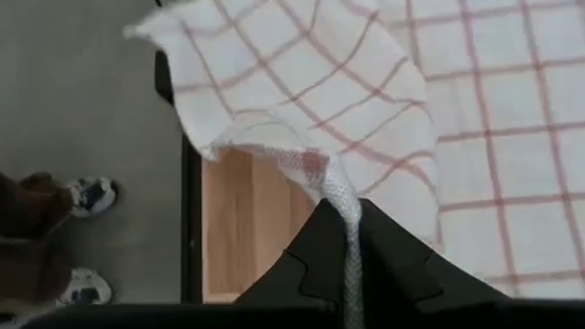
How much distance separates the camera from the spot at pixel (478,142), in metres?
I'd estimate 0.359 metres.

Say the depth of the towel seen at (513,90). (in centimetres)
Close to 36.5 centimetres.

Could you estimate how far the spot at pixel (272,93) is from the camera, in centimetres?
40.7 centimetres, roughly.

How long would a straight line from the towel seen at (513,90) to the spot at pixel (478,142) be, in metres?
My estimate is 0.062 metres.

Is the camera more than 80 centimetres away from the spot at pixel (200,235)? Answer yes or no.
No

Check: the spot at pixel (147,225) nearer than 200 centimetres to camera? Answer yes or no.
Yes

